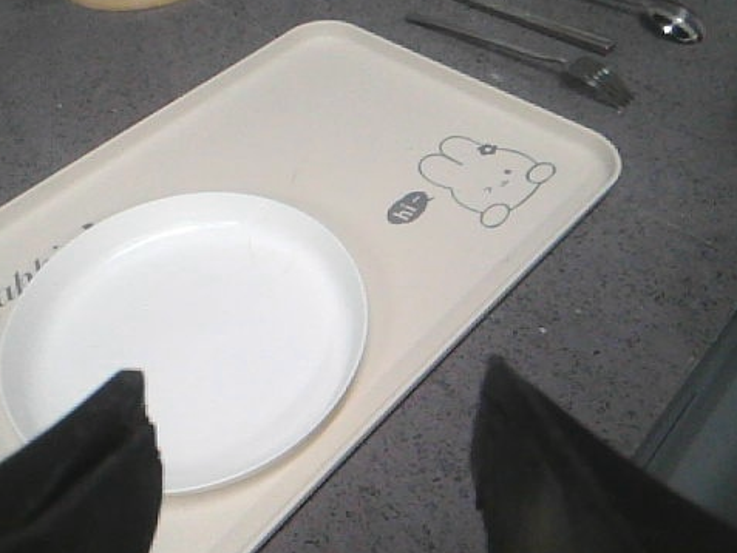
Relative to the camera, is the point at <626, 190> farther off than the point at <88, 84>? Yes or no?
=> no
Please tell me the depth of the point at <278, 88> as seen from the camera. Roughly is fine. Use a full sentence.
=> By my estimate, the point at <278, 88> is 54 centimeters from the camera.
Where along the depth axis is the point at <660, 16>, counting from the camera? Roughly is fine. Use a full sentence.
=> The depth at the point at <660, 16> is 57 centimeters.
